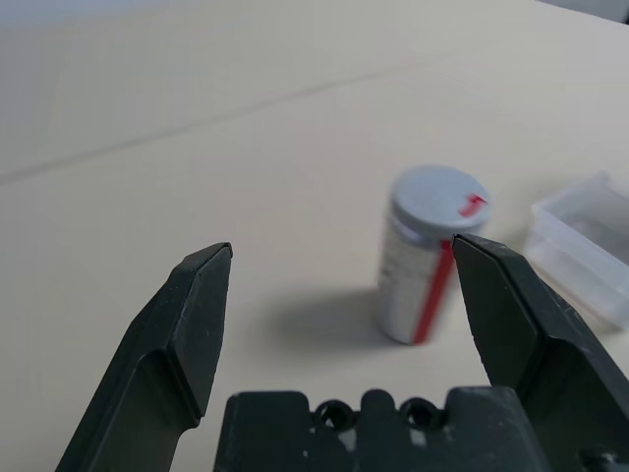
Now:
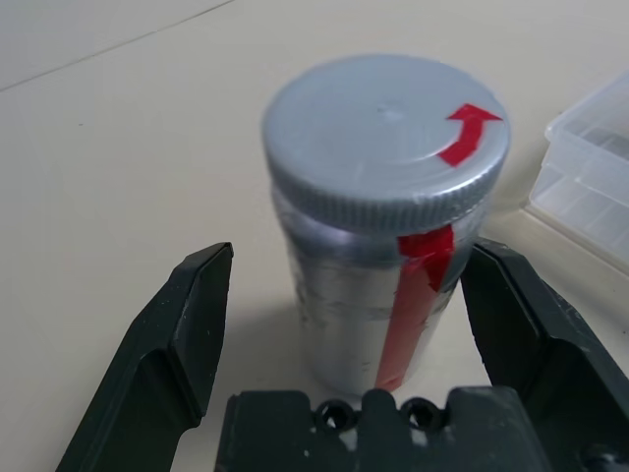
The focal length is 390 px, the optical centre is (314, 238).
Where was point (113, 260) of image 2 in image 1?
[250, 252]
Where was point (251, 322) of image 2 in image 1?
[336, 300]
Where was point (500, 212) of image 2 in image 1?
hidden
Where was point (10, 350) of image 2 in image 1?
hidden
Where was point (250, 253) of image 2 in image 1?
[337, 260]
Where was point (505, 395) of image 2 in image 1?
on the gripper
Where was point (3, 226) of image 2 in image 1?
[181, 222]
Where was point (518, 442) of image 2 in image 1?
on the gripper
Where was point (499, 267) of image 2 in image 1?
on the gripper
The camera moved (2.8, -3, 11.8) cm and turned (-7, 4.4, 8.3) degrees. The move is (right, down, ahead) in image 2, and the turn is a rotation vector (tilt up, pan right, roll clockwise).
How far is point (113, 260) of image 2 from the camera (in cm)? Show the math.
In image 1: (250, 252)
Lens distortion: small
Without the rotation = (250, 252) rotated by (7, -4.4, -8.3) degrees = (218, 216)
Disparity in x = 218 - 113 = 105 px
Pixels from centre = 218 - 314 = -96 px
Depth = (focal length · move right - pixels from centre · move ahead) / disparity = (390 · 2.8 - (-96) · 11.8) / 105 = (1092 - (-1132.8)) / 105 = 2224.8 / 105 = 21.2 cm
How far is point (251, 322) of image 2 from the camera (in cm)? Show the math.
In image 1: (336, 300)
Lens distortion: small
Without the rotation = (336, 300) rotated by (7, -4.4, -8.3) degrees = (311, 250)
Disparity in y = 250 - 322 = -72 px
Pixels from centre = 250 - 238 = 12 px
Depth = (focal length · move down - pixels from centre · move ahead) / disparity = (390 · (-3) - 12 · 11.8) / (-72) = (-1170 - 141.6) / (-72) = -1311.6 / (-72) = 18.2 cm
